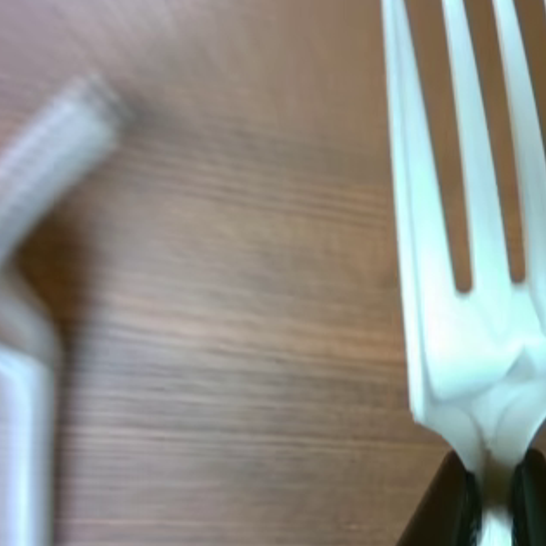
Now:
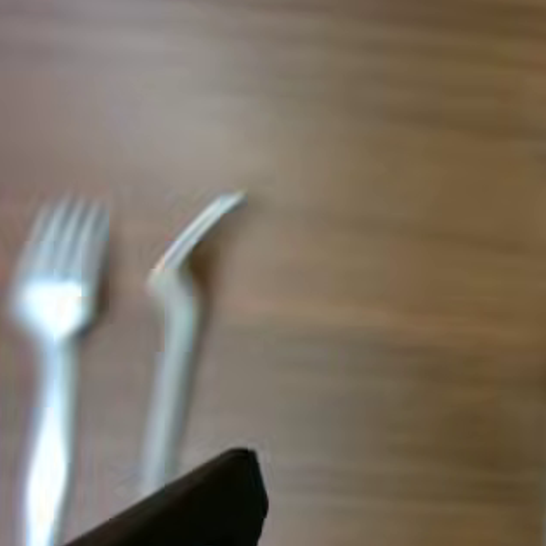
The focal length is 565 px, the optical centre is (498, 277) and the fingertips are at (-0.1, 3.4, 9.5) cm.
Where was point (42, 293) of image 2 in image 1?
out of view
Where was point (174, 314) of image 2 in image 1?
[5, 375]
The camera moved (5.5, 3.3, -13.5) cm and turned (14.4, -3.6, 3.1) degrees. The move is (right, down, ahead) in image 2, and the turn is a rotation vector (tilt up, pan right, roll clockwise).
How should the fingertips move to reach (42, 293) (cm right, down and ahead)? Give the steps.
Same point in image 1: out of view, so can't triangulate
Depth by eye ≈ 24.3 cm
Right of the camera ≈ -19.9 cm
Down from the camera ≈ 0.7 cm
Offset = (right, down, depth) − fingertips = (-19.9, 0.7, 24.3) − (-0.1, 3.4, 9.5) = (-19.8, -2.7, 14.8) cm
Is that point where the fingertips would close? no
